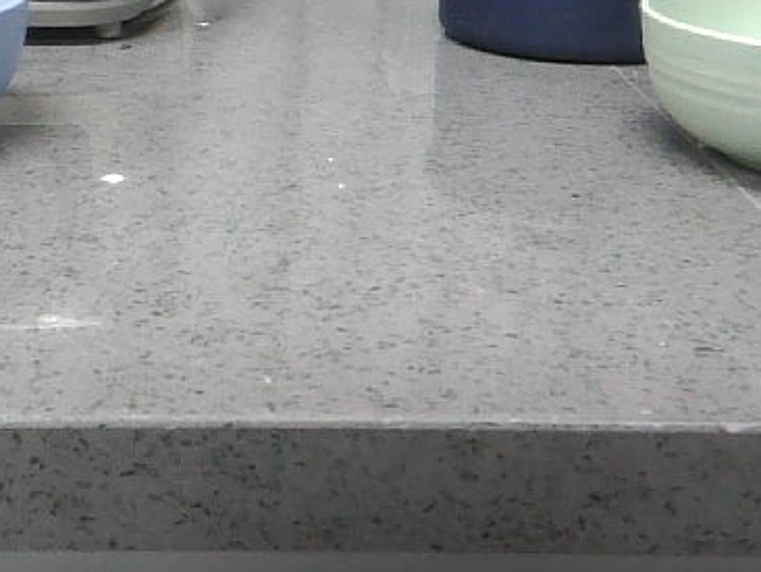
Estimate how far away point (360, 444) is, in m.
0.24
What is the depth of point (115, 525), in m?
0.26
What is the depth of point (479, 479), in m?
0.25
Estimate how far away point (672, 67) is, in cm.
37.9
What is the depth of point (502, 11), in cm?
55.0
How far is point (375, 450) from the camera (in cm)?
24.6
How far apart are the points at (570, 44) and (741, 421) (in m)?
0.33
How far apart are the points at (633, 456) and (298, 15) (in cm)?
69.3
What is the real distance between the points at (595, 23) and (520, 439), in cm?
34.7
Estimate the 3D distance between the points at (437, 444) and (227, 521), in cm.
5.6
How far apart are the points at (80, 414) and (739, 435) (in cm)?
15.7
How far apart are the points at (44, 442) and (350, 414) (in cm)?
7.4
